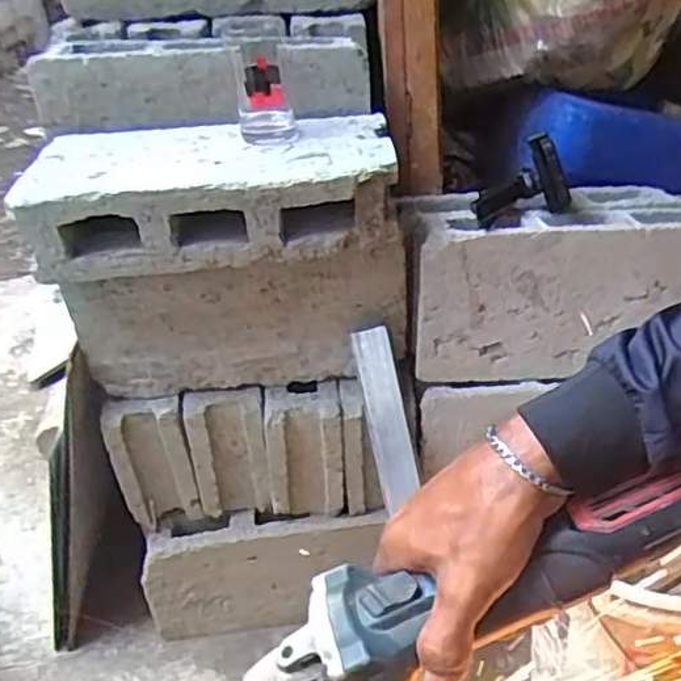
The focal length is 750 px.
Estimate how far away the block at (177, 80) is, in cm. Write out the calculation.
Edges: (27, 78), (369, 67)
Actual span ≈ 43.5 cm
Span in the image = √((369 − 27)² + (78 − 67)²) = 342 px
Distance from the camera = focal length × actual span ÷ span in the image = 750 × 43.5 ÷ 342 = 95.4 cm
